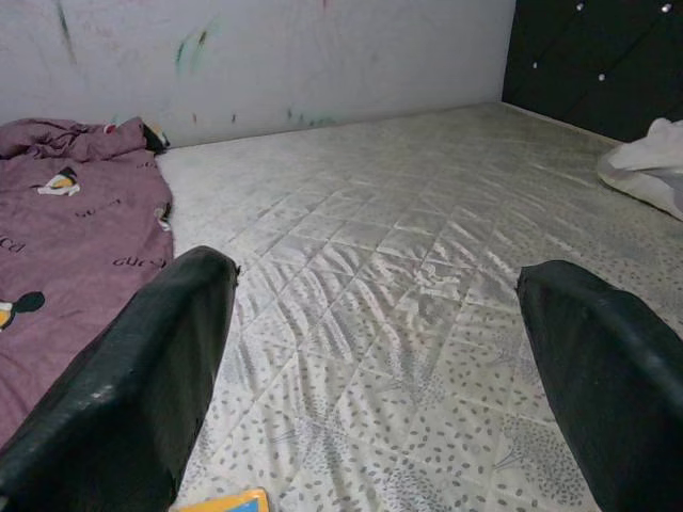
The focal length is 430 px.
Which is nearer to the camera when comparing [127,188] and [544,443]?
[544,443]

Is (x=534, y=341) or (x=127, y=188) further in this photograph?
(x=127, y=188)

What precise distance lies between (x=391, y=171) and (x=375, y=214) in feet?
0.789

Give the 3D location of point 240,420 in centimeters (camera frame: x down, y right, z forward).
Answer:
(20.4, -12.1, 51.5)

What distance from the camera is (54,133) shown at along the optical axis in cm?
115.8

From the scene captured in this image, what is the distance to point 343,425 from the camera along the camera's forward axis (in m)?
0.506

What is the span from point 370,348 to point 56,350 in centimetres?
42.8

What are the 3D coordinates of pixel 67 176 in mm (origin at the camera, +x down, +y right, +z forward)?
(-173, -653, 1028)

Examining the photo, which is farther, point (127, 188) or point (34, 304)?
point (127, 188)

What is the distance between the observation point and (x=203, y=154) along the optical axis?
127.2 centimetres

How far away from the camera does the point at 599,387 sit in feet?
0.245

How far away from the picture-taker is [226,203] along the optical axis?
99.9cm

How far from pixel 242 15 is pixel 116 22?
1.098 ft

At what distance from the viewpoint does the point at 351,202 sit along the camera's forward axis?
0.984m

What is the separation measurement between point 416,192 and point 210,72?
2.425 ft

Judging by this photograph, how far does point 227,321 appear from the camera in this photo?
99 mm

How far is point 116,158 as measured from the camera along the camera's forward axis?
1155 mm
